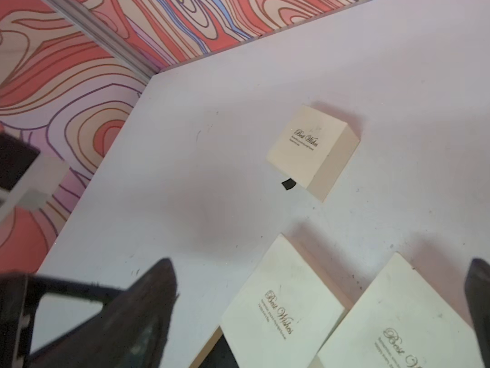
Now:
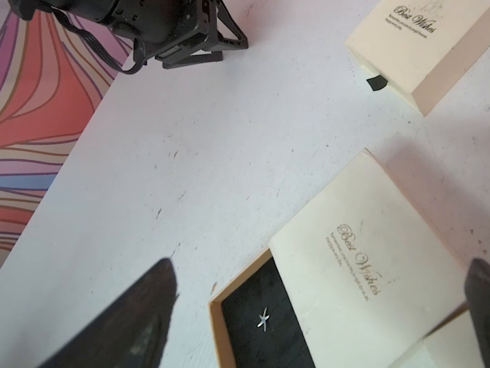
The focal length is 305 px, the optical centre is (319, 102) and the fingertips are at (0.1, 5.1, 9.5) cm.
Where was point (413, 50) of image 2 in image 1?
[306, 159]
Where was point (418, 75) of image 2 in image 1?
[310, 176]
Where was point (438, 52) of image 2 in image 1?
[320, 159]
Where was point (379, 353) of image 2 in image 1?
out of view
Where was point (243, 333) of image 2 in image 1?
out of view
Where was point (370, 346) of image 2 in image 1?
out of view
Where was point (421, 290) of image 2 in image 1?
[316, 321]
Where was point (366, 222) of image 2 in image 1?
[282, 285]
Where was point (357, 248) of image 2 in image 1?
[278, 305]
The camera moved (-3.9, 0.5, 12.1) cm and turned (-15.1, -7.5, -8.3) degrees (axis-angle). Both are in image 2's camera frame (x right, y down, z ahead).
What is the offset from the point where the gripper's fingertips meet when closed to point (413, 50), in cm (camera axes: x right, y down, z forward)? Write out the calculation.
In image 1: (306, 159)
Lens distortion: small
With the camera's turn undone = (306, 159) rotated by (15.1, 7.5, 8.3) degrees = (344, 79)
Parallax in x = 344 - 413 = -69 px
Pixels from centre = 344 - 319 = 25 px
Depth = (focal length * move right - pixels from centre * move ahead) / parallax = (305 * (-3.9) - 25 * 12.1) / (-69) = (-1189.5 - 302.5) / (-69) = -1492 / (-69) = 21.6 cm
Right of the camera ≈ 6.7 cm
Down from the camera ≈ -3.4 cm
From the fingertips = (right, down, depth) - fingertips = (6.7, -3.4, 21.6) - (0.1, 5.1, 9.5) = (6.6, -8.5, 12.1) cm
Would the fingertips close on that exact spot? no
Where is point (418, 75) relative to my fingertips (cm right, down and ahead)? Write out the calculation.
In image 1: (310, 176)
Lens distortion: small
With the camera's turn undone = (310, 176) rotated by (15.1, 7.5, 8.3) degrees = (345, 95)
Parallax in x = 345 - 418 = -73 px
Pixels from centre = 345 - 319 = 26 px
Depth = (focal length * move right - pixels from centre * move ahead) / parallax = (305 * (-3.9) - 26 * 12.1) / (-73) = (-1189.5 - 314.6) / (-73) = -1504.1 / (-73) = 20.6 cm
Right of the camera = (x - centre x) * depth / focal length = (418 - 319) * 20.6 / 305 = 6.7 cm
Down from the camera = (y - centre y) * depth / focal length = (75 - 102) * 20.6 / 305 = -1.8 cm
From the fingertips = (right, down, depth) - fingertips = (6.7, -1.8, 20.6) - (0.1, 5.1, 9.5) = (6.6, -6.9, 11.1) cm
Would the fingertips close on that exact spot? no
